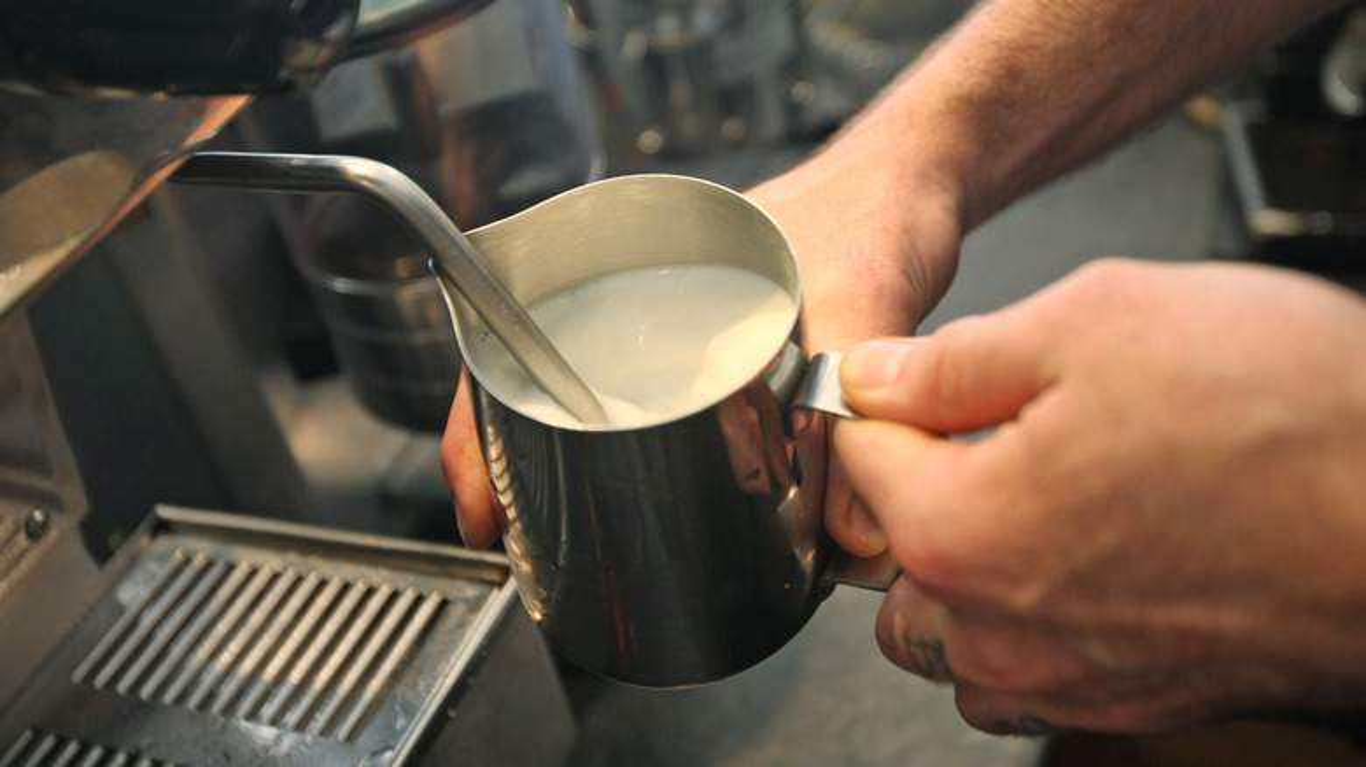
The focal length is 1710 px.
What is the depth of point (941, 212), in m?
0.589
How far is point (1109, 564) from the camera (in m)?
0.398
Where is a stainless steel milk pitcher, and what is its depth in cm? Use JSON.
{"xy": [671, 487], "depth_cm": 41.6}
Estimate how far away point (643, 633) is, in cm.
45.4
